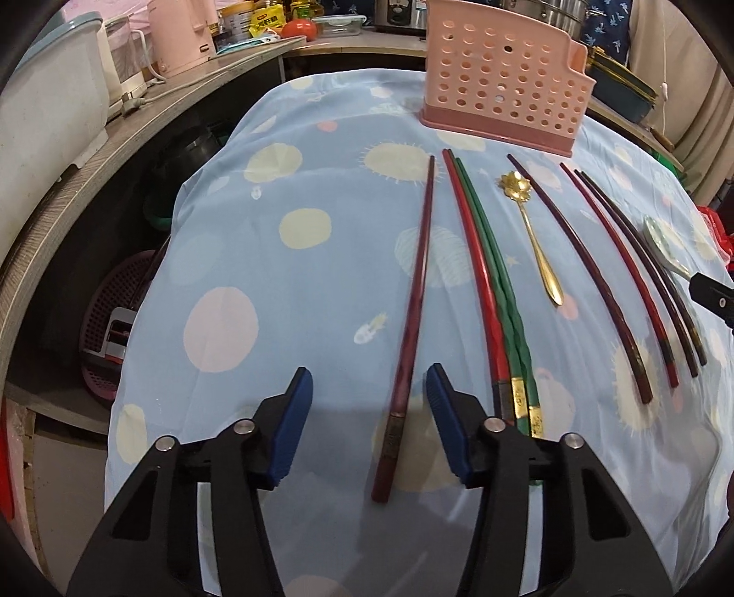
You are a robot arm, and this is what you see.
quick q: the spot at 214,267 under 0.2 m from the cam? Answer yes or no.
yes
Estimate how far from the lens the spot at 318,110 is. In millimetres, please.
approx. 254 mm
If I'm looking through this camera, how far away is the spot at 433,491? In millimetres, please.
approx. 96 mm
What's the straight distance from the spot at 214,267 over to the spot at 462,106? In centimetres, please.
approx. 26.3 cm
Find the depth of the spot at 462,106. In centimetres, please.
approx. 22.2 cm
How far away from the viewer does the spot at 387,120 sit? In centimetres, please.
approx. 24.7 cm
